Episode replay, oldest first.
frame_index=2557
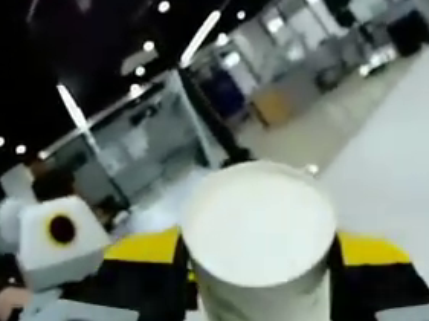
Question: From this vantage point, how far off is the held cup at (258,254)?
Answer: 10 cm.

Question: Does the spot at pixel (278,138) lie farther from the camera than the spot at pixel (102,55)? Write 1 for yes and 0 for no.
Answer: 1

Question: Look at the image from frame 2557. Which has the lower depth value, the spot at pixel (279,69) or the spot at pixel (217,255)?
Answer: The spot at pixel (217,255).

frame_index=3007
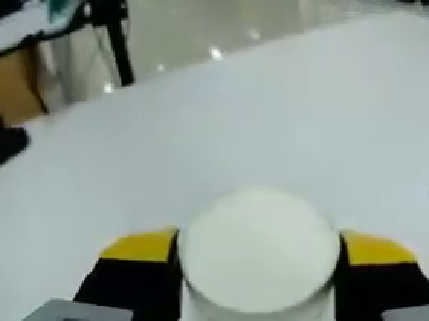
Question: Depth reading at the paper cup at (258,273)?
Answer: 9 cm.

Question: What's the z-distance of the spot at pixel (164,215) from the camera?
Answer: 33 cm.

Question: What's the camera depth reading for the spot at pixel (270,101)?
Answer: 48 cm.

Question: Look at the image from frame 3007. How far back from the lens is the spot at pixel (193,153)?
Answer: 41 cm.

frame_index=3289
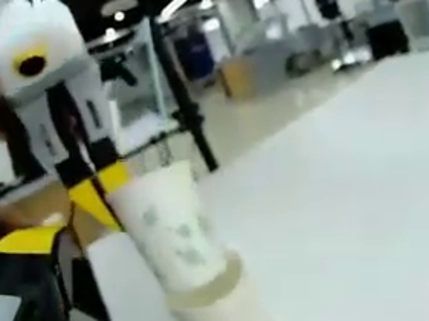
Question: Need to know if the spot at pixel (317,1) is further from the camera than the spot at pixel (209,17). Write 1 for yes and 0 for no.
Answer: 0

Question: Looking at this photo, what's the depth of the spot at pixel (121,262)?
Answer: 55 cm.

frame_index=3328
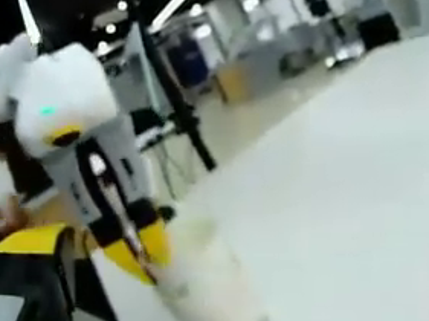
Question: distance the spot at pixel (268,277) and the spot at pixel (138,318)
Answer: 18 cm.

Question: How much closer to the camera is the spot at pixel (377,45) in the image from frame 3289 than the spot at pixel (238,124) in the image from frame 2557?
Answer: 182 cm.

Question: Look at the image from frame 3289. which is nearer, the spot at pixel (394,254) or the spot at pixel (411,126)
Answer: The spot at pixel (394,254).

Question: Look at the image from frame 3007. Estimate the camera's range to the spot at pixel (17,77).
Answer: 155 cm.

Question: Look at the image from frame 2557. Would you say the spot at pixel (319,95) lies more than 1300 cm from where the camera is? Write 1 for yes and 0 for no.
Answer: 0

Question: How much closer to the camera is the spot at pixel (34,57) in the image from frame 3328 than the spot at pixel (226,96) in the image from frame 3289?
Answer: 550 cm.

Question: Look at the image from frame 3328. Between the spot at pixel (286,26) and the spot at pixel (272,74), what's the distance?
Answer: 85 cm.

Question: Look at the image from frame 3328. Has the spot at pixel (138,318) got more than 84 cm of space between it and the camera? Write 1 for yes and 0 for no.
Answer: 0

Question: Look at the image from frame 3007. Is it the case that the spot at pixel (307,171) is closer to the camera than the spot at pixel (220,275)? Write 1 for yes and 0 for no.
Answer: 0

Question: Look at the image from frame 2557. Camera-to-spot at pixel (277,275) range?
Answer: 10 cm.

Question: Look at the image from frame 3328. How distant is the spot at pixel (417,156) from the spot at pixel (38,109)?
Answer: 45 cm.

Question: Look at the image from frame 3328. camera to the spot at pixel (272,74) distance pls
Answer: 530 cm.

